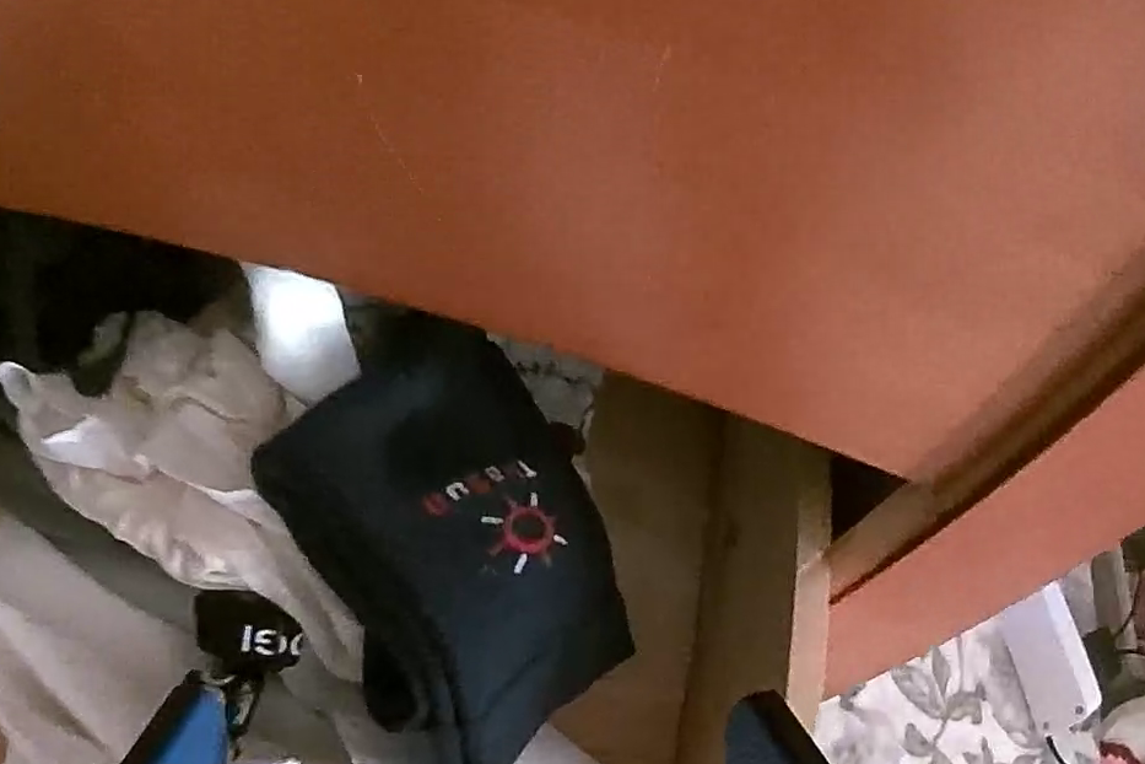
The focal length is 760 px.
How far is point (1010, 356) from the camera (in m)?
0.109
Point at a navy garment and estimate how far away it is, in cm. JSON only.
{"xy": [425, 490], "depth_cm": 16.1}
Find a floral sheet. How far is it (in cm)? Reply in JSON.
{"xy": [943, 735], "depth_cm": 40.3}
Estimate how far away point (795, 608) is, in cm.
17.1
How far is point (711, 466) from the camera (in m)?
0.260
